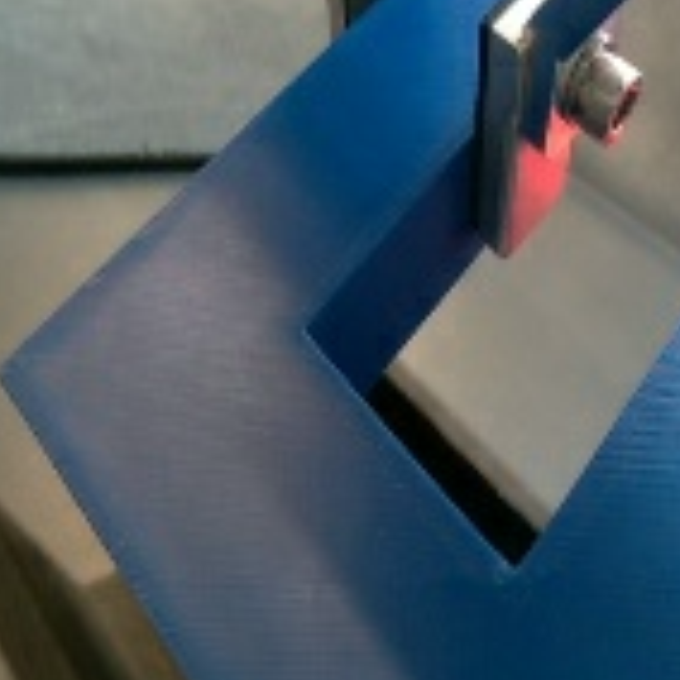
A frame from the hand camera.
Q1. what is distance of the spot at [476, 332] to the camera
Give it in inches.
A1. 12.3in

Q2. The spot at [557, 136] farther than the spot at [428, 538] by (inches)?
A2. 1.1in

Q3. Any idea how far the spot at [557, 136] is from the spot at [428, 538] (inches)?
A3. 2.3in

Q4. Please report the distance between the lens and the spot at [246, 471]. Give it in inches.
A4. 4.0in

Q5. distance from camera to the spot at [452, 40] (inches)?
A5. 5.2in

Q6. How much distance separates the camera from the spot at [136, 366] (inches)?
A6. 4.4in

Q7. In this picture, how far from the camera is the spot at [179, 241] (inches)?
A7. 4.7in

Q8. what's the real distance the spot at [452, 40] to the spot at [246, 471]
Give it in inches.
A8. 2.7in

